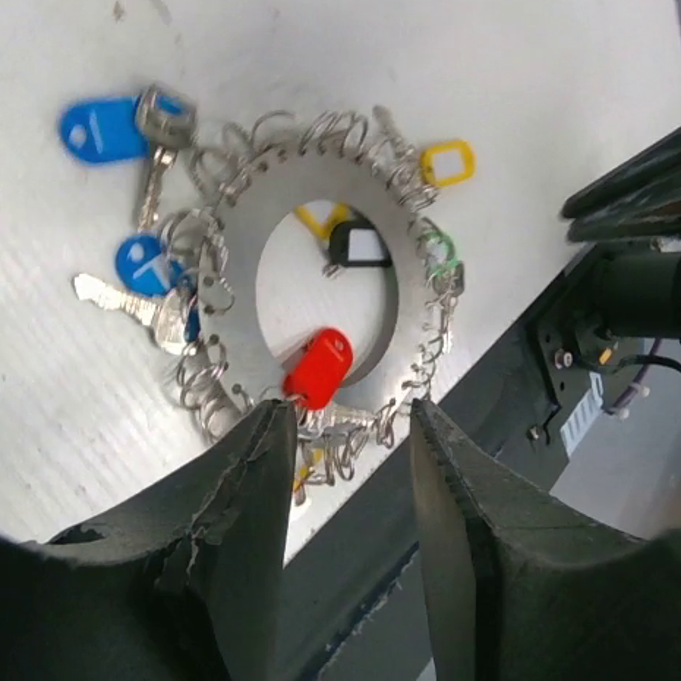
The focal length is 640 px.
Which side of the yellow tag at <445, 157> is the red tag at <319, 372> on in the image, left or right? Answer: left
which way should the blue tag at <100, 135> move sideways to be horizontally centered in the image? one word please. Answer: right
Tell me if the yellow tag at <445, 157> is up or down from the red tag at <319, 372> in this photo. Answer: up
to bring the blue tag at <100, 135> to the yellow tag at <445, 157>, closer to camera or farther from camera? Answer: farther
